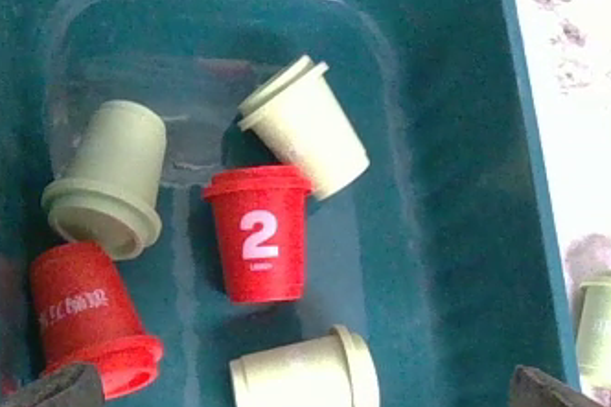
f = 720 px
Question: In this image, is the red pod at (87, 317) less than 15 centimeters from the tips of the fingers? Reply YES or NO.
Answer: YES

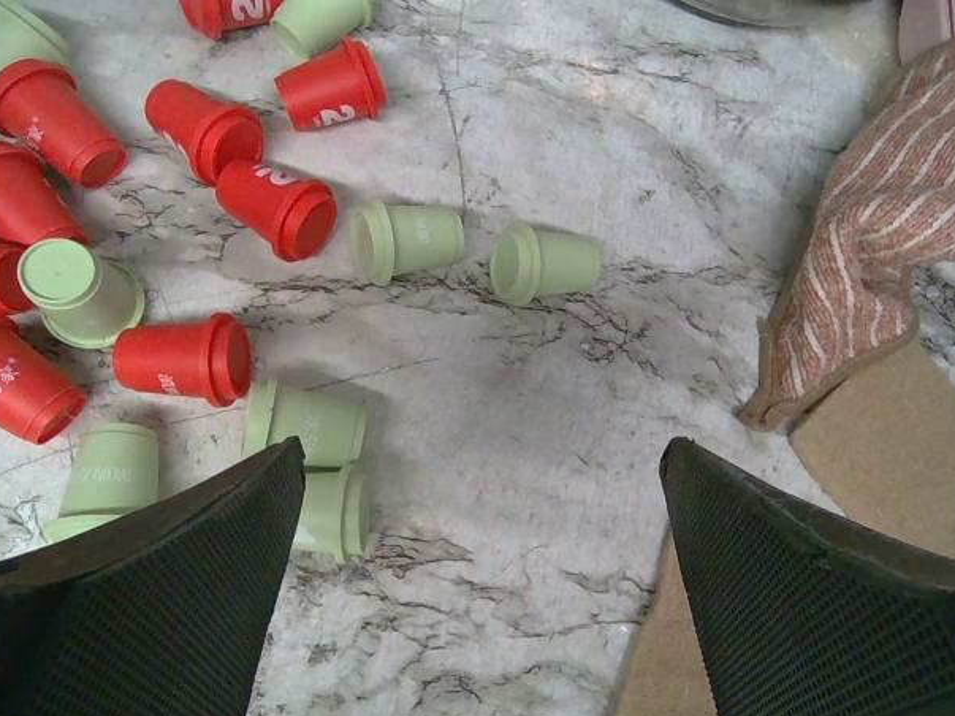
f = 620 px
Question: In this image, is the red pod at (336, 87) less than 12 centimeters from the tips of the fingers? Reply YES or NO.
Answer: NO

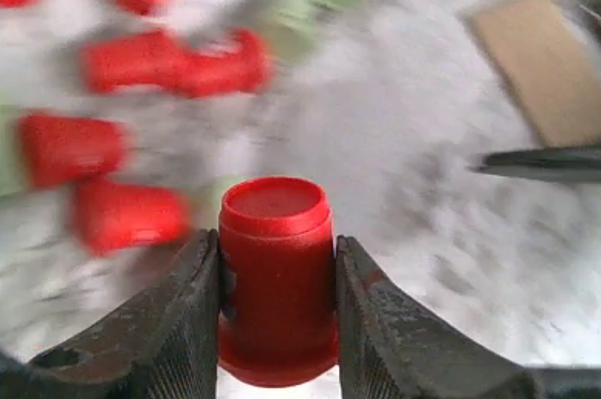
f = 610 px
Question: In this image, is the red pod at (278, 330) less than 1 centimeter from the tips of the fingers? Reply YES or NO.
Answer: NO

